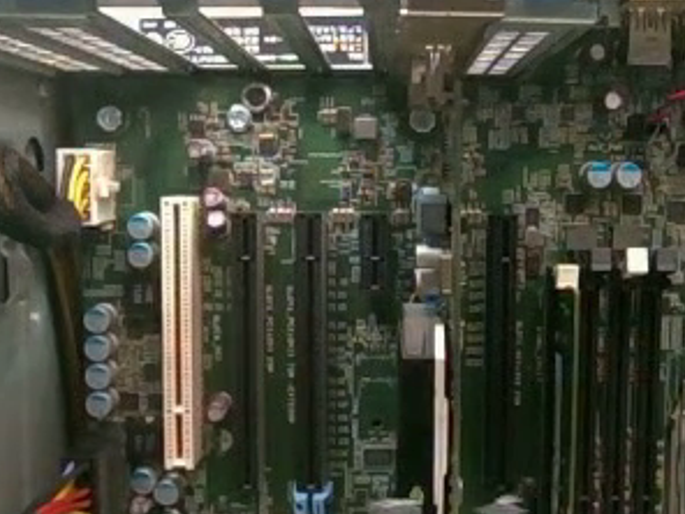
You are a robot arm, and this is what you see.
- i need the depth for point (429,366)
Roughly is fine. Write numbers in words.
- two hundred twenty-three millimetres
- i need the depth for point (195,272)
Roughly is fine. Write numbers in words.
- two hundred ninety-one millimetres
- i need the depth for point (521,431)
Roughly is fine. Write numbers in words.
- two hundred ninety-six millimetres
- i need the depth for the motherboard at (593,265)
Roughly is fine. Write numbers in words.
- two hundred seventy-five millimetres
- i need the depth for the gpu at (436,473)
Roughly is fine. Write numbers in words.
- two hundred twenty-two millimetres
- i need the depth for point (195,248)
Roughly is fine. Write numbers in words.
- two hundred ninety-one millimetres
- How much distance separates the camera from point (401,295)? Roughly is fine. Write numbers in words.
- two hundred ninety-seven millimetres
